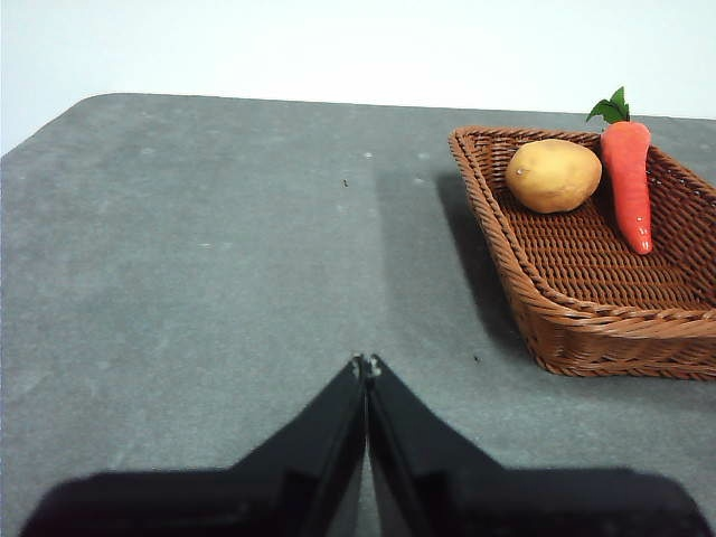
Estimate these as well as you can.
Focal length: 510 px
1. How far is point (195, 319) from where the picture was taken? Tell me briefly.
Estimated at 312 millimetres.
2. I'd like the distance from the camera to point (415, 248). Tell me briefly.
401 millimetres, roughly.
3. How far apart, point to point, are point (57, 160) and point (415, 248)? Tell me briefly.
About 356 millimetres.
